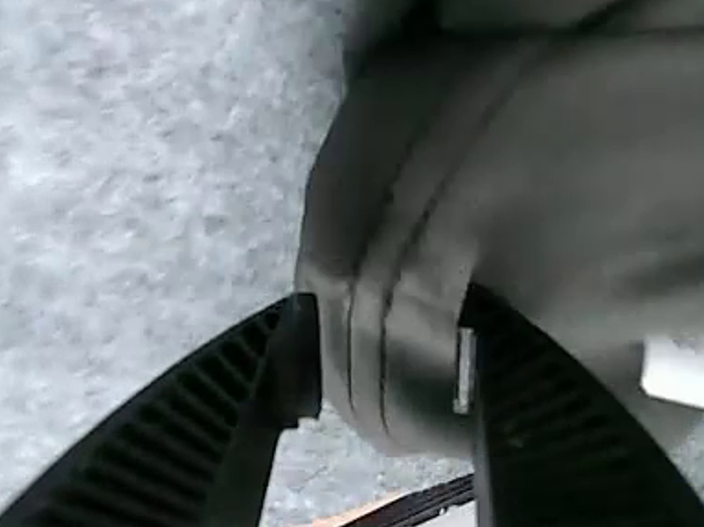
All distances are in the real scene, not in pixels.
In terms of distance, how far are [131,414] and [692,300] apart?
0.090m

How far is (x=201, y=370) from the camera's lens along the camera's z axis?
111 millimetres

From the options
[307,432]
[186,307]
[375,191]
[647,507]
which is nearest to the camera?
[647,507]

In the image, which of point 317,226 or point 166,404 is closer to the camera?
point 166,404

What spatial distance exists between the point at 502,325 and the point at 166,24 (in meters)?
0.066

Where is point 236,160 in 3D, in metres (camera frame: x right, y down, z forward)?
(-0.020, -0.018, 0.142)

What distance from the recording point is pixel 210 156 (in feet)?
0.463

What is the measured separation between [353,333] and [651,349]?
56 millimetres

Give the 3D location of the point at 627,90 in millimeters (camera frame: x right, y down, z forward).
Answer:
(38, -24, 114)

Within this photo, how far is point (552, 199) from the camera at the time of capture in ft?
0.403

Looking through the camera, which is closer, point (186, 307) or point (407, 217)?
point (407, 217)

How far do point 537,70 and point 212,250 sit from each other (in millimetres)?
72

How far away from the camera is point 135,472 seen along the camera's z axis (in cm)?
9.4

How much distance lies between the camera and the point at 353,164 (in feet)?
0.407

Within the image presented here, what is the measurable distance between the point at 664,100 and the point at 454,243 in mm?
36

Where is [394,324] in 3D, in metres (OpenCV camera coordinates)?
(0.007, 0.009, 0.132)

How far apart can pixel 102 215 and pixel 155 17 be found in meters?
0.041

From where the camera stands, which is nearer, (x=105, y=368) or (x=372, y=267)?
(x=372, y=267)

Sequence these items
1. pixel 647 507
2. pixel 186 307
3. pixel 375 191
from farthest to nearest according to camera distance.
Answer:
pixel 186 307 > pixel 375 191 > pixel 647 507

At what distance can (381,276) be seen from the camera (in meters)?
0.129

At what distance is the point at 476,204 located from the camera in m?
0.123

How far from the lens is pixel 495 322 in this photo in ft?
0.394

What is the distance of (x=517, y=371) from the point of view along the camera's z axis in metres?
0.109
